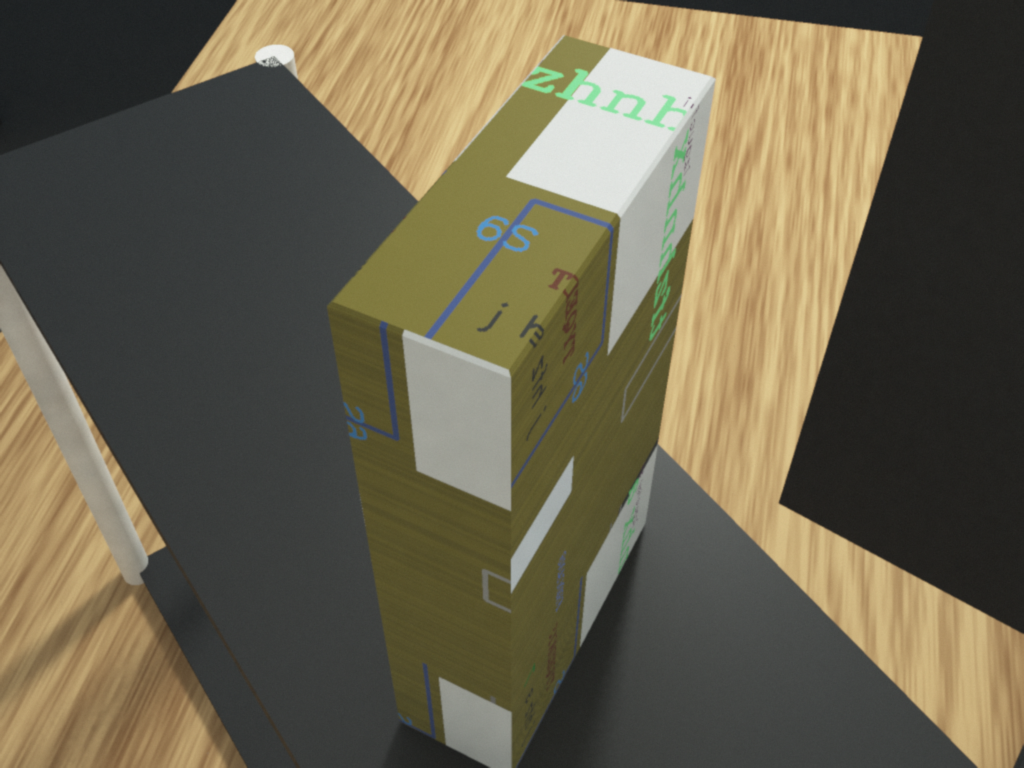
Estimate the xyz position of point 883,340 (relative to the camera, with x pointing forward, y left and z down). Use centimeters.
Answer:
(51.5, -16.8, -2.0)

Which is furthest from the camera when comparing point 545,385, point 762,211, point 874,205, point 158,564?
point 762,211

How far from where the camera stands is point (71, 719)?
66.0cm

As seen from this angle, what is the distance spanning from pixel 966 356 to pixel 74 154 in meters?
0.395

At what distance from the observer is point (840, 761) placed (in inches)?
12.39

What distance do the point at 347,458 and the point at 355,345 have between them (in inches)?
7.42

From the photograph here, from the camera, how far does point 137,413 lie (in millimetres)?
396

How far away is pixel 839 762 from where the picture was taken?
0.315 meters

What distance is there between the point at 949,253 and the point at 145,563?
1.657 feet

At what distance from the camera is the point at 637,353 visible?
26.5 cm

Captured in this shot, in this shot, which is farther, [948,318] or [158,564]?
[158,564]

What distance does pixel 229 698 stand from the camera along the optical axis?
65.6 centimetres

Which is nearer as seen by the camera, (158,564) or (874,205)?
(874,205)

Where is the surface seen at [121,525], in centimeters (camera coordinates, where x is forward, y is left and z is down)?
(67.3, 23.1, 8.4)

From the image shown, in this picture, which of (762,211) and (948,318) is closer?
(948,318)

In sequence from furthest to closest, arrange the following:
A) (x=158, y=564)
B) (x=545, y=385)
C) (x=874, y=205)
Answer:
(x=158, y=564) → (x=874, y=205) → (x=545, y=385)

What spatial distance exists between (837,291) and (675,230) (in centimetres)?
67.3

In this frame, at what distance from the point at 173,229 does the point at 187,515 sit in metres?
0.142

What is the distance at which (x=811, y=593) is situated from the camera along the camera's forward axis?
0.715 meters

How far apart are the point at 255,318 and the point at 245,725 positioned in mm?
315

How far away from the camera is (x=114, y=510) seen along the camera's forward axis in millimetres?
662

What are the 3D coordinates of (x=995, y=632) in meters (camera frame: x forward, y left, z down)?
(0.697, -0.296, 0.152)

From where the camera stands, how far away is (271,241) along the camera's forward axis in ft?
1.489
